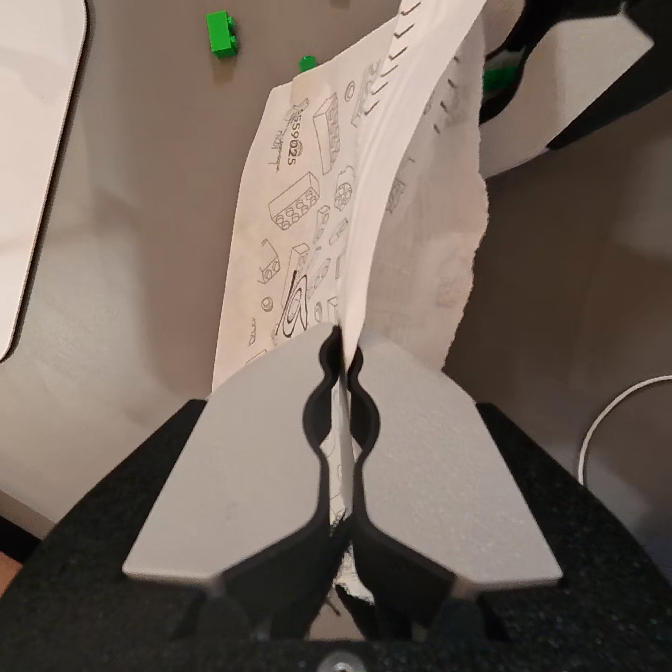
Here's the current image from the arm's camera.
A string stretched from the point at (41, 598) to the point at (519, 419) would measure 23 cm.
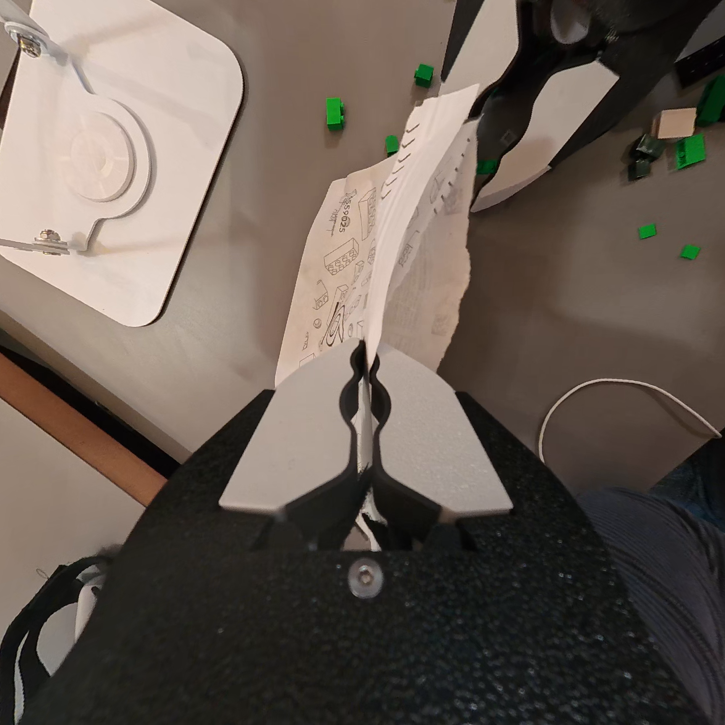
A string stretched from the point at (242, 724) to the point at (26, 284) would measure 38 cm.
